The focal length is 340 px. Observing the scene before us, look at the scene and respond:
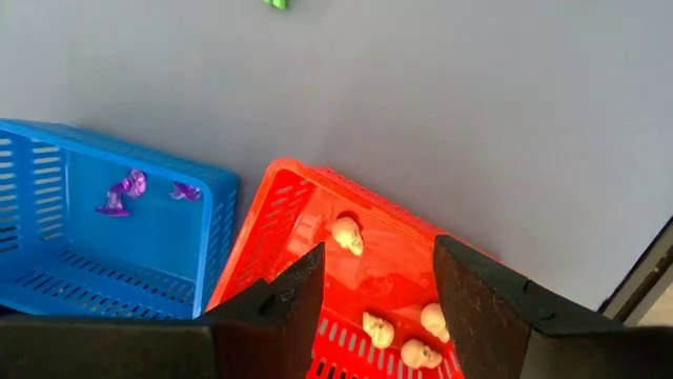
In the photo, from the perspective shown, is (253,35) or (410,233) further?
(253,35)

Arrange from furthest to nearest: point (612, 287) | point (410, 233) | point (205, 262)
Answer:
point (612, 287) > point (205, 262) > point (410, 233)

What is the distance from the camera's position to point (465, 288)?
0.266 feet

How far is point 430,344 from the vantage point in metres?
0.23

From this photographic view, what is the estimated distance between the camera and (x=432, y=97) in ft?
0.60

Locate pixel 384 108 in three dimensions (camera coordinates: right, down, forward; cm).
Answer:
(2.5, -4.6, 18.9)

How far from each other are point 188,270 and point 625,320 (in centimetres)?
27.7

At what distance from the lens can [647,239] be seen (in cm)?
18.5

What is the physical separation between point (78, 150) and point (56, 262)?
12.5 centimetres

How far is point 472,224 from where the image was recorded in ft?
0.66

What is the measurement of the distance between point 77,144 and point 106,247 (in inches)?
4.52

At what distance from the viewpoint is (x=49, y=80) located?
220mm

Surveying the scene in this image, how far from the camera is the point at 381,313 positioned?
227mm

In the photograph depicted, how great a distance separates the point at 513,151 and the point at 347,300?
137 millimetres

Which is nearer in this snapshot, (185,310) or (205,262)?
(205,262)

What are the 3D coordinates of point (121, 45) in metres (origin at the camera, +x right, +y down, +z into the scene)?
(-0.132, -0.089, 0.204)

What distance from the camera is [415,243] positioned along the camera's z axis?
0.21m

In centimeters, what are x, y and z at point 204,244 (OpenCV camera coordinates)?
(-6.6, 2.5, 16.6)

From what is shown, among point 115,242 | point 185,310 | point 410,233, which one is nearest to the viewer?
point 410,233

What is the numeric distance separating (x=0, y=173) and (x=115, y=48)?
9.9 centimetres

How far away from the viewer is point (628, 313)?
0.632 ft

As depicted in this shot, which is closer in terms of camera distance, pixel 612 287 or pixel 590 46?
pixel 590 46

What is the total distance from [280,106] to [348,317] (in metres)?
0.14
